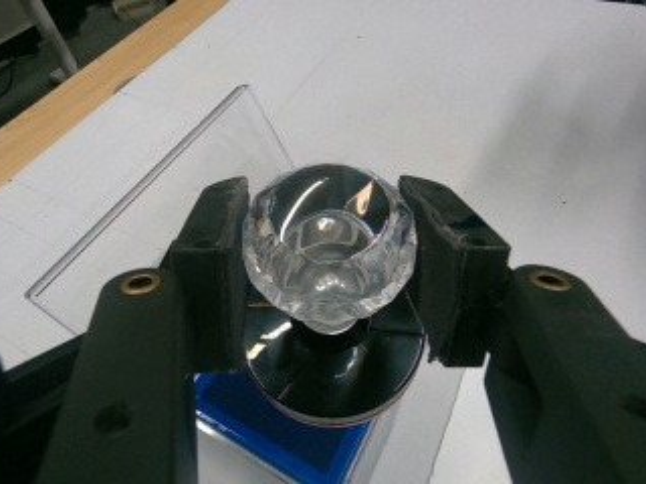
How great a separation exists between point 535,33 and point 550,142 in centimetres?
14.5

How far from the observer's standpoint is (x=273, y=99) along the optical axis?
0.36 meters

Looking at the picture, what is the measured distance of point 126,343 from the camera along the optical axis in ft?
0.20

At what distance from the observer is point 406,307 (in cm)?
12.1

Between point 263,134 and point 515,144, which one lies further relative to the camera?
point 515,144

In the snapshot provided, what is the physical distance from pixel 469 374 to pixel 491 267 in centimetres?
15.7

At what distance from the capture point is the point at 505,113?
331 millimetres

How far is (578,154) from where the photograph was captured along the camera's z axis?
30.1 centimetres

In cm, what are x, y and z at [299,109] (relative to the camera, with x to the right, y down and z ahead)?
(-1.9, -10.5, 34.9)

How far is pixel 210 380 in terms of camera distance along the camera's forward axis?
20.5 centimetres

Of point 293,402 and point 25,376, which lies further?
point 293,402

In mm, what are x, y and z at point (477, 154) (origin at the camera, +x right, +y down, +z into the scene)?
(106, -61, 307)

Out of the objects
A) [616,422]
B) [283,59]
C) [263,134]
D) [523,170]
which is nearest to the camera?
[616,422]

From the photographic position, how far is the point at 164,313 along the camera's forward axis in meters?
0.07

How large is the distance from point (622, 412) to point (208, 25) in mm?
482

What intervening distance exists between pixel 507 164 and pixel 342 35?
0.689ft

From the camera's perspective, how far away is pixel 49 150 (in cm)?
33.6

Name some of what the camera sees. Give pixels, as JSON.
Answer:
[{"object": "stamp", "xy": [330, 247]}]
